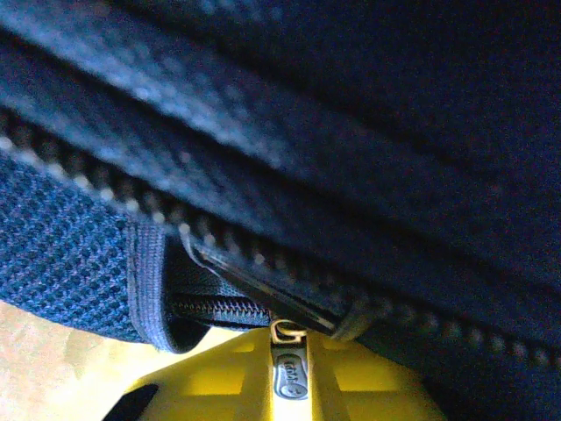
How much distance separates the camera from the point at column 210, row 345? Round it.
Around 13 centimeters.

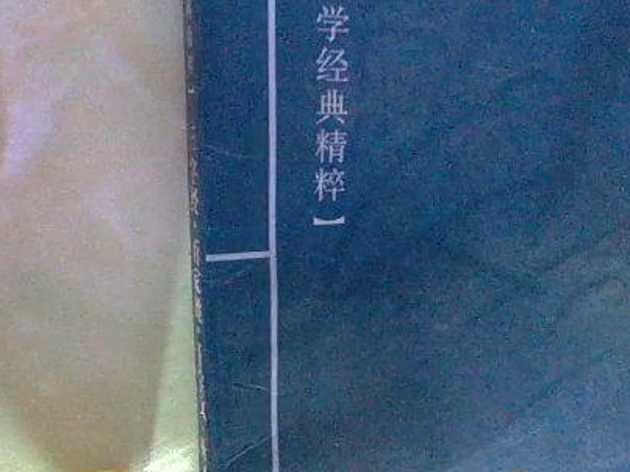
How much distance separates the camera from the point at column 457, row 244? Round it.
Around 10 centimeters.

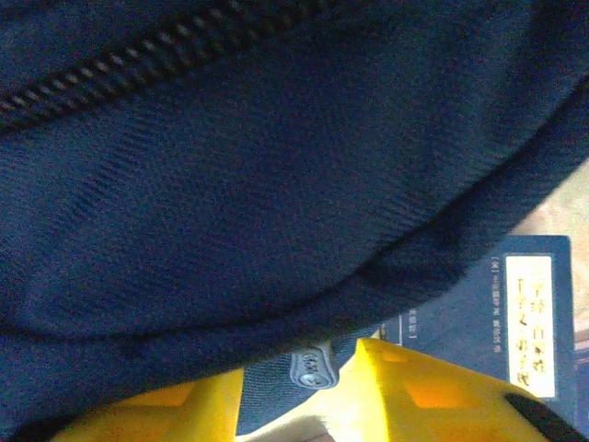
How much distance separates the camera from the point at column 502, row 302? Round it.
Around 24 centimeters.

